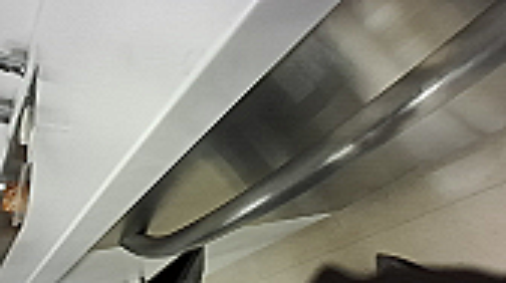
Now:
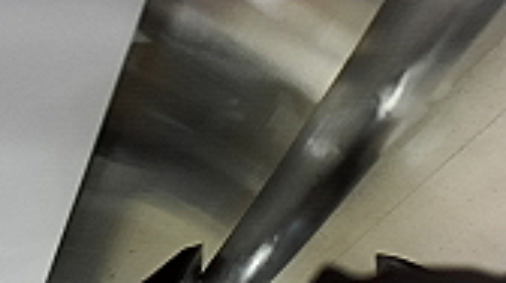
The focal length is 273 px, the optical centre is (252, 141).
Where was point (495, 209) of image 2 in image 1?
out of view
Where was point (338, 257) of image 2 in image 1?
[340, 248]
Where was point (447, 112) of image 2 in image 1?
[492, 149]
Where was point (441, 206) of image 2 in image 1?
[454, 232]
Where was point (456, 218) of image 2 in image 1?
[464, 247]
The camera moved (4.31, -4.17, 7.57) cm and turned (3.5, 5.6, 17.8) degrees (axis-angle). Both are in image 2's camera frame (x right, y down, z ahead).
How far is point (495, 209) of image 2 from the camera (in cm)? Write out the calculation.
Match in image 1: out of view, so can't triangulate
Depth ≈ 63.5 cm
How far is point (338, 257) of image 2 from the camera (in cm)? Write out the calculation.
Match in image 1: (340, 248)
Lens distortion: small
Without the rotation = (340, 248) rotated by (-3.5, -5.6, -17.8) degrees = (344, 236)
Shift in y = 236 − 257 = -21 px
Pixels from centre = 236 − 141 = 95 px
Depth = (focal length × move down − pixels from centre × move ahead) / shift = (273 × (-4.17) − 95 × 7.57) / (-21) = (-1138.41 − 719.15) / (-21) = -1857.56 / (-21) = 88.5 cm
